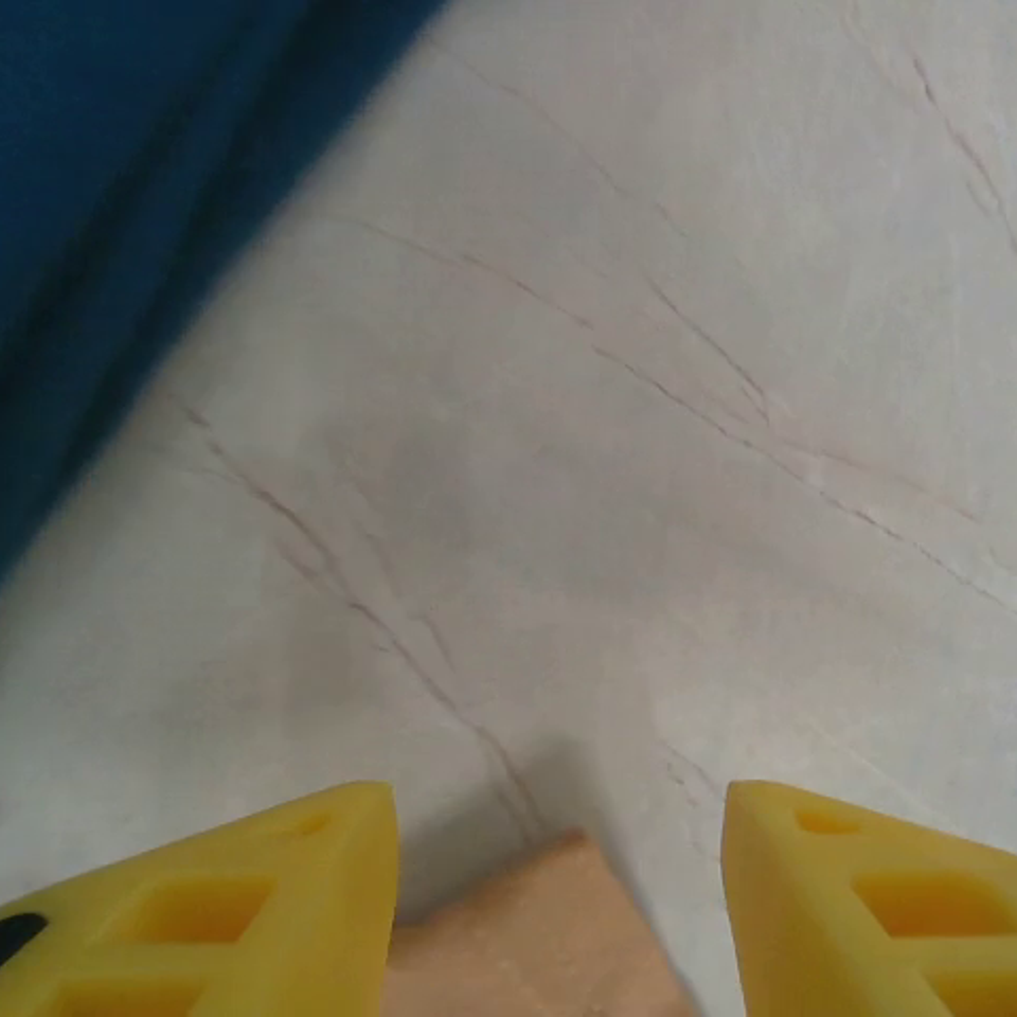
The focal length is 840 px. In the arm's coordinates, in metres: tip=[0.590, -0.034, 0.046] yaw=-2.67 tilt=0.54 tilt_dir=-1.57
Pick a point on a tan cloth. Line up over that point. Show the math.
Tan cloth: pixel (549, 941)
Going straight down, the gripper lands at: (520, 776)
Gap right in the image ≈ 0.004 m
Gap up in the image ≈ -0.023 m
Image right, in the arm's axes = (cos(yaw), sin(yaw)) = (cos(-2.67), sin(-2.67)) = (-0.891, -0.454)
Image up, in the arm's axes = (-sin(yaw), cos(yaw)) = (0.454, -0.891)
Move = gap right × image right + gap up × image up = 0.004 × (-0.891, -0.454) + (-0.023) × (0.454, -0.891) = (-0.014, 0.019) m
New position = tip + move = (0.590, -0.034) + (-0.014, 0.019) = (0.576, -0.015) m
Distance to move = √((-0.014)² + 0.019²) = 0.024 m
Lined up before the move (within 0.02 m)? 0.024 ≥ 0.02, so no
